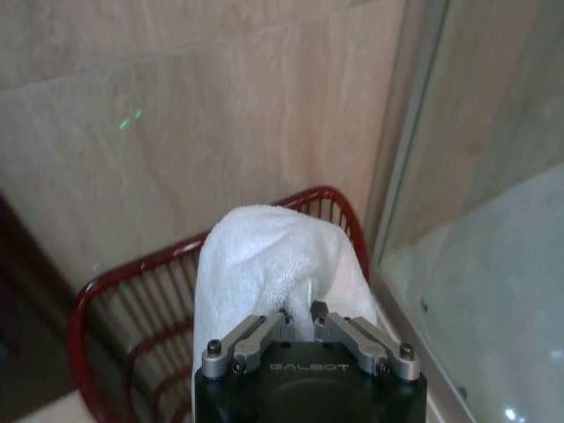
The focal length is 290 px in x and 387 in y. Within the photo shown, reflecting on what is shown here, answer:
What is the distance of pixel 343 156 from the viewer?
48.5 centimetres

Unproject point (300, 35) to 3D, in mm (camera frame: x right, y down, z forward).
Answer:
(18, -161, 347)

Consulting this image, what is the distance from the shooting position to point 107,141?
327 millimetres

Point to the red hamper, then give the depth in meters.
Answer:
[124,290], 0.436 meters

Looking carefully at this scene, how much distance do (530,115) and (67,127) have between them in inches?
20.10

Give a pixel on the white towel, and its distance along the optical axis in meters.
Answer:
(269, 259), 0.189 meters

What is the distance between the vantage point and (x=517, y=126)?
1.094 ft

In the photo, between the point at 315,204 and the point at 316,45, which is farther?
the point at 315,204

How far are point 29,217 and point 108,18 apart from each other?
20.2 centimetres

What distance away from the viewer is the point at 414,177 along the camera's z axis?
0.469m

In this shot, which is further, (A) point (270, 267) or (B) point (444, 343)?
(B) point (444, 343)

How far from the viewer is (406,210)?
50.5 centimetres

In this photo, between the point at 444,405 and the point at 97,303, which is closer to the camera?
the point at 97,303

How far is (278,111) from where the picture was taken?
392 millimetres

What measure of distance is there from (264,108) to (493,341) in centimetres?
39.8

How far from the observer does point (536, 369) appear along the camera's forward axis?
13.73 inches

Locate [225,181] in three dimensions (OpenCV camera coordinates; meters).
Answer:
(-0.087, -0.035, 0.420)

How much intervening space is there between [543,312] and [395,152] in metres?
0.246

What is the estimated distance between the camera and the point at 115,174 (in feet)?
1.151
